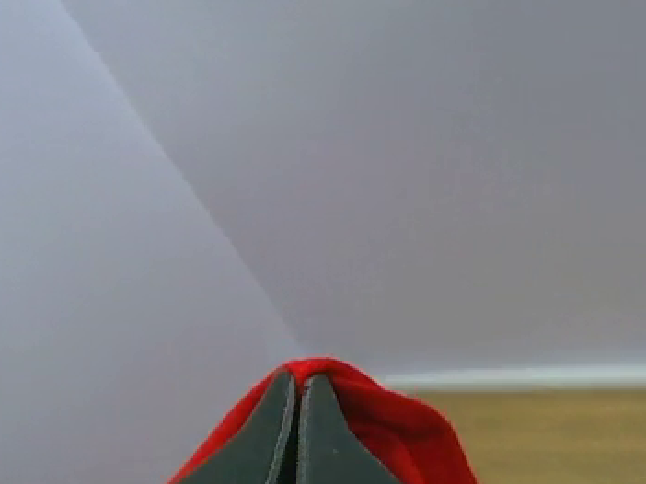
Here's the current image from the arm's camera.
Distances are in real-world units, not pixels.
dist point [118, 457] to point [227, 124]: 489mm.
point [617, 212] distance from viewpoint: 812mm.
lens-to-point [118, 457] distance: 984mm.
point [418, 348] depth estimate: 1130mm.
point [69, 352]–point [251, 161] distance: 367mm.
